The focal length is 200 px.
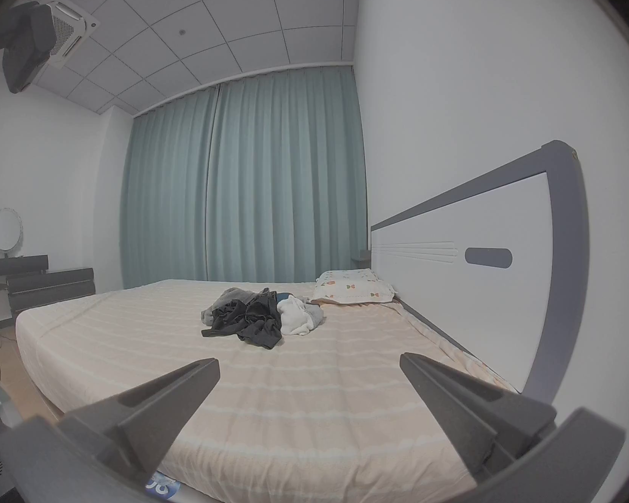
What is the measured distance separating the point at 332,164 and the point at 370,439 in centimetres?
204.2

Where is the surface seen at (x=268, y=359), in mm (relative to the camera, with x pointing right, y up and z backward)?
(-121, -284, -465)

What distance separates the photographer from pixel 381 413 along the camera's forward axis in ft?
0.891

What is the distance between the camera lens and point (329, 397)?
1.067 ft

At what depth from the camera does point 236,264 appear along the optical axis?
1.943m

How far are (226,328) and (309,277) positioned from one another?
4.281 feet

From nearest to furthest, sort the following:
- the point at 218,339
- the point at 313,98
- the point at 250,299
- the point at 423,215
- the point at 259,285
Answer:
the point at 218,339 < the point at 423,215 < the point at 250,299 < the point at 259,285 < the point at 313,98

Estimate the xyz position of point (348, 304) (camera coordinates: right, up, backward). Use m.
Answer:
(0.170, -0.262, -0.945)

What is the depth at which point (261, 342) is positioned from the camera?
53.5cm

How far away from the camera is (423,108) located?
591 millimetres

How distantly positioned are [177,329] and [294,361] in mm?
481

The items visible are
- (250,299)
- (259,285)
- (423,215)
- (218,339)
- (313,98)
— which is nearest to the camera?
(218,339)

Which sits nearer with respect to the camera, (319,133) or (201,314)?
(201,314)

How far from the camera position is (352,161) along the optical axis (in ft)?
6.169

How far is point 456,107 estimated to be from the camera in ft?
1.343

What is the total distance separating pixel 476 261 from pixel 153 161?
3251mm

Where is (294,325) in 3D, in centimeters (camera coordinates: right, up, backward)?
(-6.7, -25.5, -64.5)

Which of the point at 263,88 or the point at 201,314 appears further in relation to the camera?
the point at 263,88

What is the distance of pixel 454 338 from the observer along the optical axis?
45.8cm

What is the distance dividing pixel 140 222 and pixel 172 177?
766 millimetres

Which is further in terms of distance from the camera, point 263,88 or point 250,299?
point 263,88

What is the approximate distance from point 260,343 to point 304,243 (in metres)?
1.418

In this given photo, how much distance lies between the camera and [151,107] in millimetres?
1976
